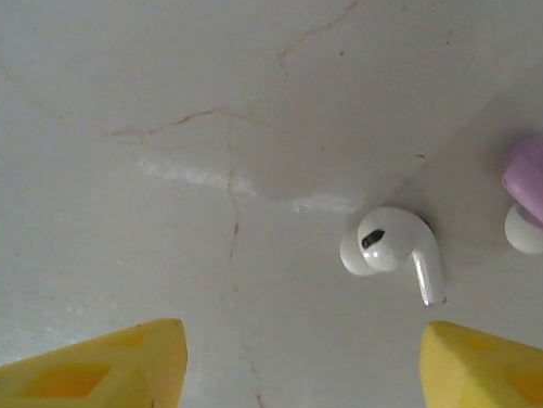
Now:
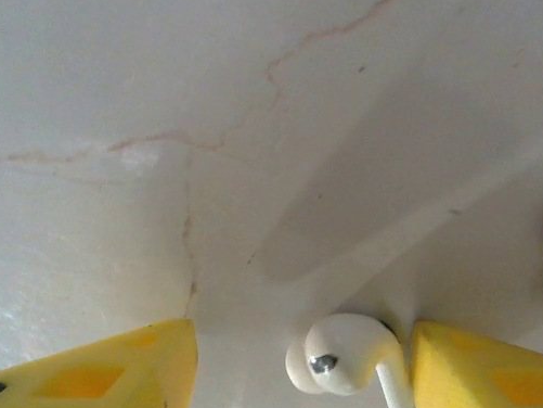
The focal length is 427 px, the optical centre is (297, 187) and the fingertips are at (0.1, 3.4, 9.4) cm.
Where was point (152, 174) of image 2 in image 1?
[205, 139]
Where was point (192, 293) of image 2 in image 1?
[236, 232]
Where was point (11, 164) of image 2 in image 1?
[114, 138]
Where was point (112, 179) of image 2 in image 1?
[179, 144]
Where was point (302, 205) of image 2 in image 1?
[311, 156]
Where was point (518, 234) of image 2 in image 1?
[469, 170]
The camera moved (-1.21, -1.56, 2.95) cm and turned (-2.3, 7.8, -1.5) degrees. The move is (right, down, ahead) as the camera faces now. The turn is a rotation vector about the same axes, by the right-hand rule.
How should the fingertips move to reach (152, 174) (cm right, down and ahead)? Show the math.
Same point in image 1: (205, 139)
Lens distortion: small
Corrected for the turn = (205, 139) rotated by (2.3, -7.8, 1.5) degrees = (143, 116)
Parallax in y = 116 - 174 = -58 px
Pixels from centre = 116 - 187 = -71 px
Depth = (focal length * move down - pixels from centre * move ahead) / parallax = (427 * (-1.56) - (-71) * 2.95) / (-58) = (-666.12 - (-209.45)) / (-58) = -456.67 / (-58) = 7.9 cm
Right of the camera = (x - centre x) * depth / focal length = (152 - 297) * 7.9 / 427 = -2.7 cm
Down from the camera = (y - centre y) * depth / focal length = (174 - 187) * 7.9 / 427 = -0.2 cm
From the fingertips = (right, down, depth) - fingertips = (-2.7, -0.2, 7.9) - (0.1, 3.4, 9.4) = (-2.8, -3.6, -1.5) cm
Is that point where the fingertips would close? no
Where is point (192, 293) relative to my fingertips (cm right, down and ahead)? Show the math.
Same point in image 1: (236, 232)
Lens distortion: small
Corrected for the turn = (236, 232) rotated by (2.3, -7.8, 1.5) degrees = (174, 213)
Parallax in y = 213 - 293 = -80 px
Pixels from centre = 213 - 187 = 26 px
Depth = (focal length * move down - pixels from centre * move ahead) / parallax = (427 * (-1.56) - 26 * 2.95) / (-80) = (-666.12 - 76.7) / (-80) = -742.82 / (-80) = 9.3 cm
Right of the camera = (x - centre x) * depth / focal length = (192 - 297) * 9.3 / 427 = -2.3 cm
Down from the camera = (y - centre y) * depth / focal length = (293 - 187) * 9.3 / 427 = 2.3 cm
From the fingertips = (right, down, depth) - fingertips = (-2.3, 2.3, 9.3) - (0.1, 3.4, 9.4) = (-2.4, -1.1, -0.1) cm
Is that point where the fingertips would close? maybe
